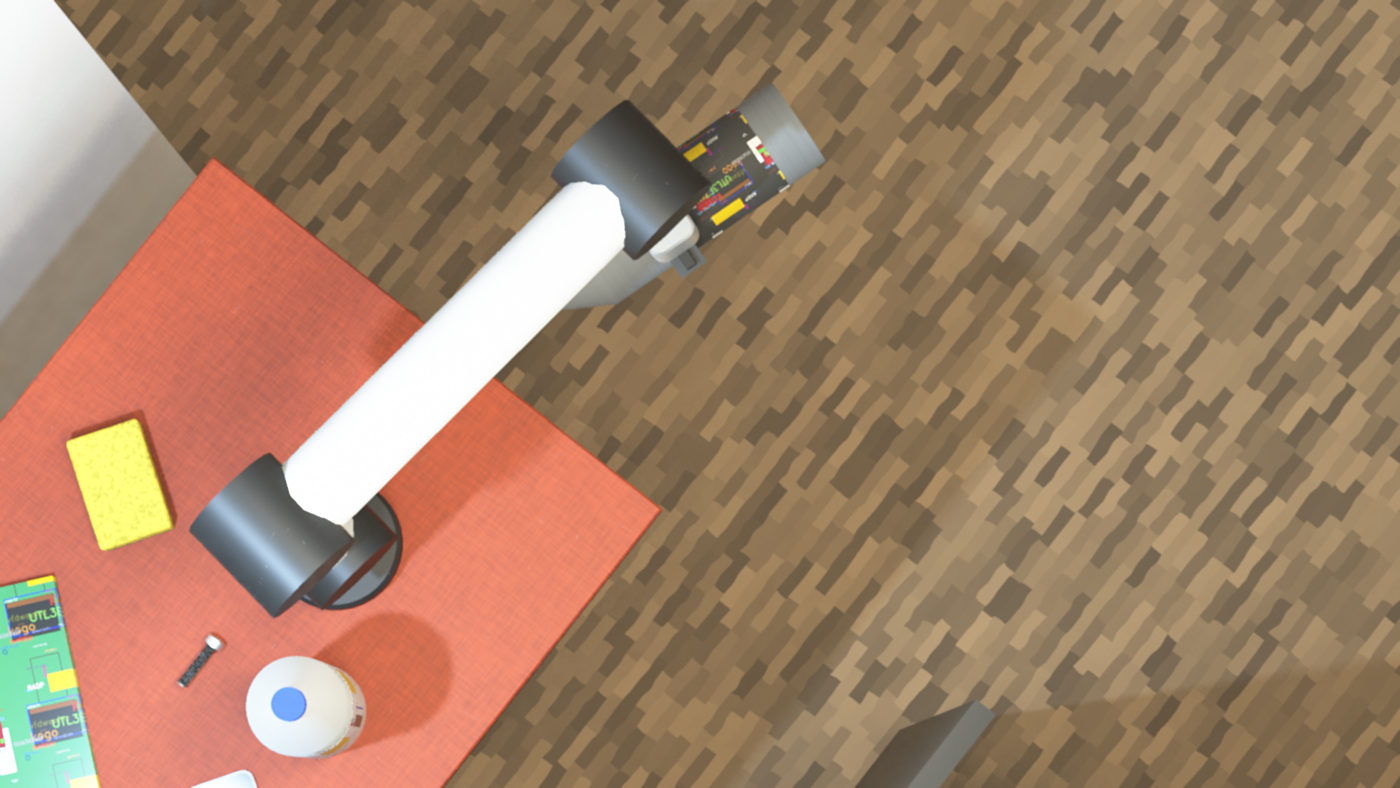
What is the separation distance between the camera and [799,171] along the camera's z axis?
4094 millimetres

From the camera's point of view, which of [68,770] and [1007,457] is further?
[1007,457]

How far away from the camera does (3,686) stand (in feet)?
13.66

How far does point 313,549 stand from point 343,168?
1.48 m

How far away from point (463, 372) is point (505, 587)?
0.46m

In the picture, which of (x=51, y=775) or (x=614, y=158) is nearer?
(x=614, y=158)

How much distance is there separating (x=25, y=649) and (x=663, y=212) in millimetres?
798

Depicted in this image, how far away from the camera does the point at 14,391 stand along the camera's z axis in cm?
504.6

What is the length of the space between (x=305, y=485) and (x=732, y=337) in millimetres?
1443

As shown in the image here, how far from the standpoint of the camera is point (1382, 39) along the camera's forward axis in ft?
16.89

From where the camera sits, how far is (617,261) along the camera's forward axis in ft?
13.37

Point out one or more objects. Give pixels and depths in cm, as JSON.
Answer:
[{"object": "bolt", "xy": [201, 660], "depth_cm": 416.9}, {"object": "bottle", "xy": [305, 708], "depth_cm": 387.7}]

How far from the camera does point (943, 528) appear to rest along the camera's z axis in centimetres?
509.9

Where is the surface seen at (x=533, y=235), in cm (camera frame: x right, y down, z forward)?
(-14.2, -13.5, 380.7)

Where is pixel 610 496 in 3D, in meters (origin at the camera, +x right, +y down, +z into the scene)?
(-0.084, 0.096, 4.196)

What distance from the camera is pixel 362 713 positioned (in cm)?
413.4

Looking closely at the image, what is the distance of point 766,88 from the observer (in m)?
4.10

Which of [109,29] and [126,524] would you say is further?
[109,29]
